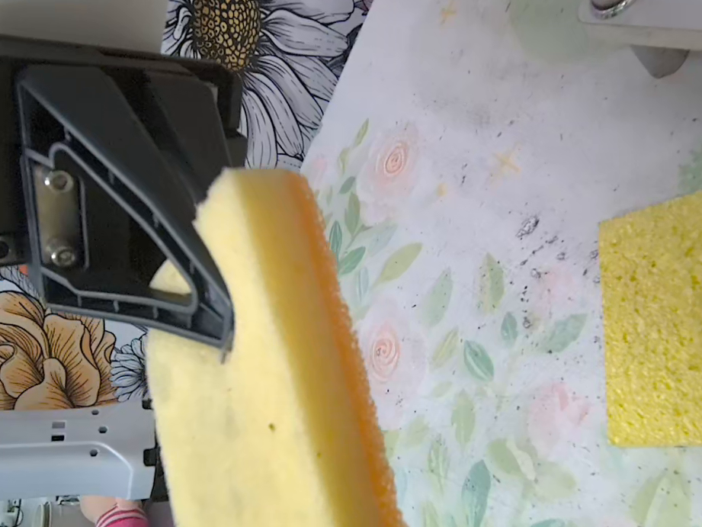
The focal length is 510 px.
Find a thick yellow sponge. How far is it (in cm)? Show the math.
Location: (695, 390)
Opposite edges: (667, 202), (701, 445)
Size in pixels = √((701 - 667)² + (445 - 202)²) = 245 px
Real size ≈ 11.8 cm
Depth = focal length × real size / size in pixels = 510 × 11.8 / 245 = 24.6 cm
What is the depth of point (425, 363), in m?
0.41
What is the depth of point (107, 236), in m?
0.14
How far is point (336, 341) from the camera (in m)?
0.11
